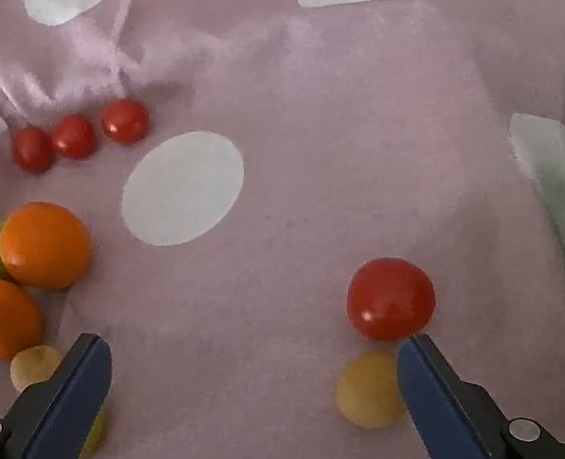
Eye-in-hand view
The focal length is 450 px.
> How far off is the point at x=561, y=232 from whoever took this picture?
It's about 0.150 m away.
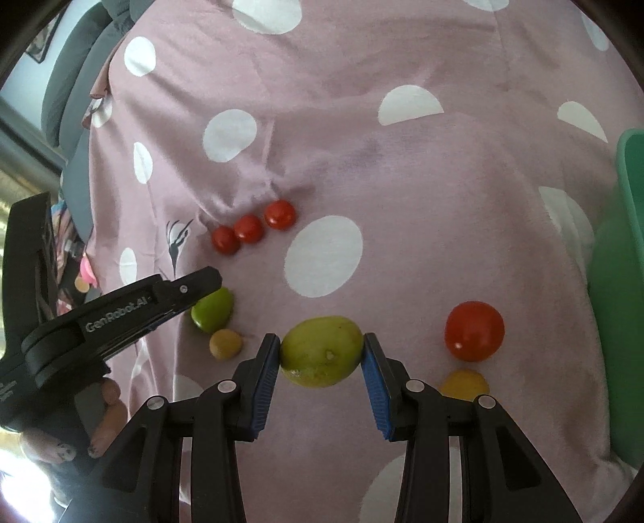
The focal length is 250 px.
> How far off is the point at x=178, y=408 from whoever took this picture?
It's about 0.064 m away.
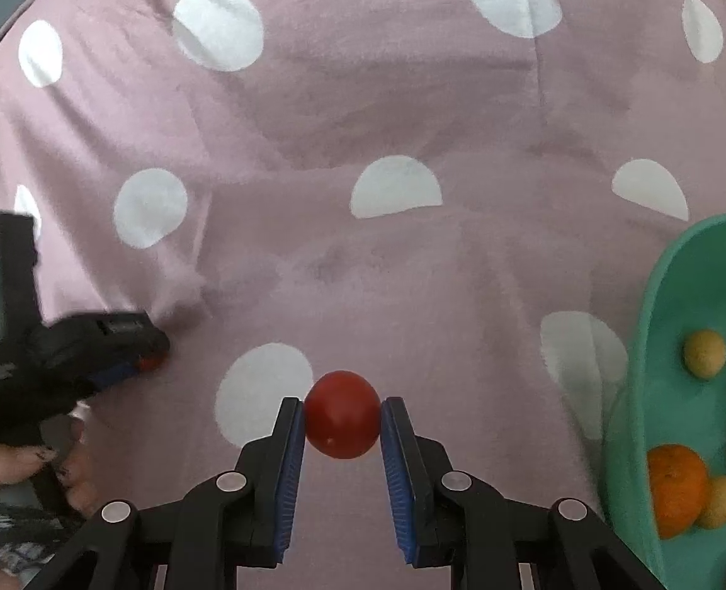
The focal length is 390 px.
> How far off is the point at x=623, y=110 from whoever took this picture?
It's about 0.229 m away.
